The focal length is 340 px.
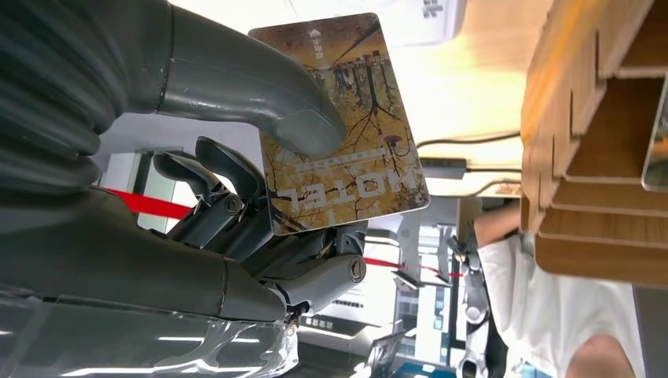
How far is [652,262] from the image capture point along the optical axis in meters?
0.192

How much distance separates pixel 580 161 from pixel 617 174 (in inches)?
0.56

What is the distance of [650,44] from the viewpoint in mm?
106

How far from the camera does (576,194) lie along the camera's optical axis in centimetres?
16.3

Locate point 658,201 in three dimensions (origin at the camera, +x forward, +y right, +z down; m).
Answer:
(0.152, 0.147, 0.004)

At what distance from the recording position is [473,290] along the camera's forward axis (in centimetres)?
171.8

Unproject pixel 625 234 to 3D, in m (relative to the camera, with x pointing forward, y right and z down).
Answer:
(0.176, 0.154, 0.022)

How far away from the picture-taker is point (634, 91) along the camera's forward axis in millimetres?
147

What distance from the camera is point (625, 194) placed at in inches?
6.15

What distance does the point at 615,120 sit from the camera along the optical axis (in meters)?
0.148

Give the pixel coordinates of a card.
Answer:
(343,125)

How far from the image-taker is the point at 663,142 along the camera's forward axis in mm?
136
